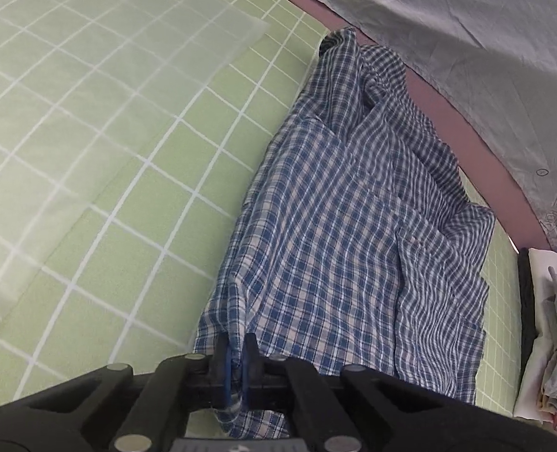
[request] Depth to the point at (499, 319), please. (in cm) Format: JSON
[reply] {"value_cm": 49.1}
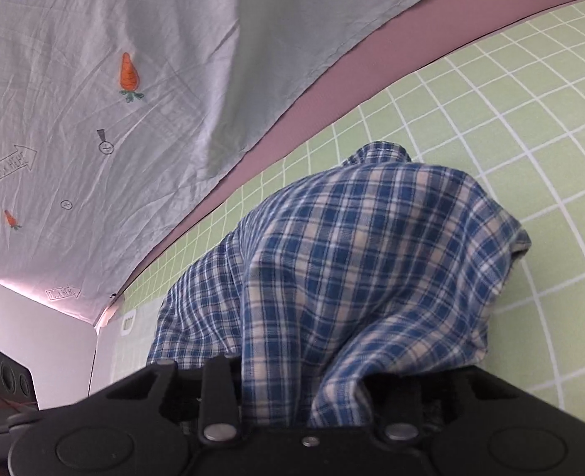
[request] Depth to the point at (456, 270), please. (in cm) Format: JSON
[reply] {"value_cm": 8.6}
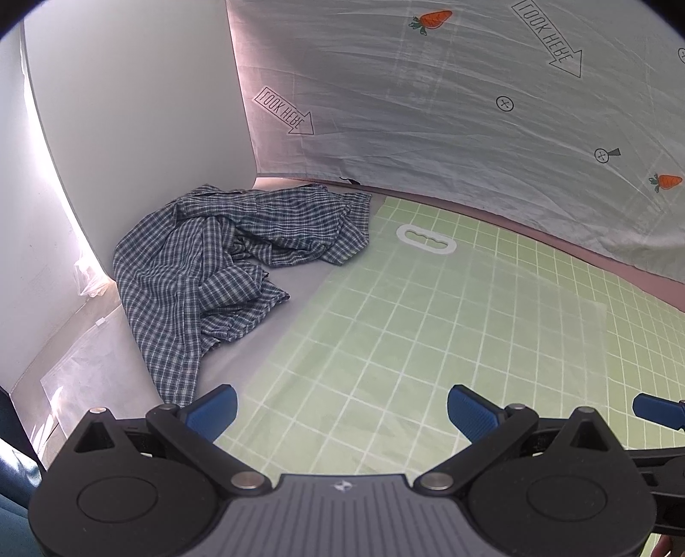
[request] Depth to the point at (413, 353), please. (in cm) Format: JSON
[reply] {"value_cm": 34.2}
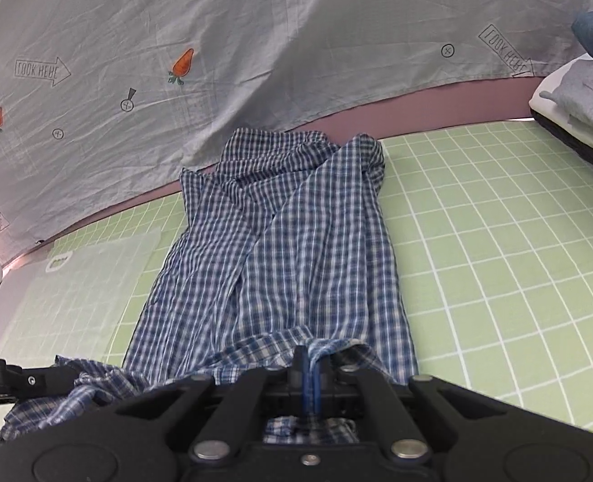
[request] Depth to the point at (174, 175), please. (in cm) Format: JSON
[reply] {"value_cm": 62.0}
